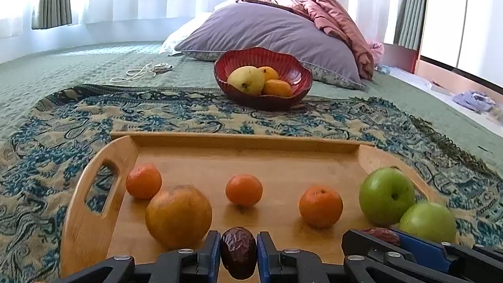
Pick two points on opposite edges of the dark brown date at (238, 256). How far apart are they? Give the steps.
Physical span: about 2.7 cm
Opposite edges: (238, 226), (238, 280)
Span in the image = 280 - 226 = 54 px
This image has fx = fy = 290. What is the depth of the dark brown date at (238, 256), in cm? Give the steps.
Distance = focal length * physical span / span in the image = 290 * 2.7 / 54 = 14.5 cm
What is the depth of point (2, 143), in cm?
33.3
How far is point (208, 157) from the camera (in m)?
0.358
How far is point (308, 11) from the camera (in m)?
1.070
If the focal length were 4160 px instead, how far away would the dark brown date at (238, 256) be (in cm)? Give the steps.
Distance = focal length * physical span / span in the image = 4160 * 2.7 / 54 = 208.0 cm
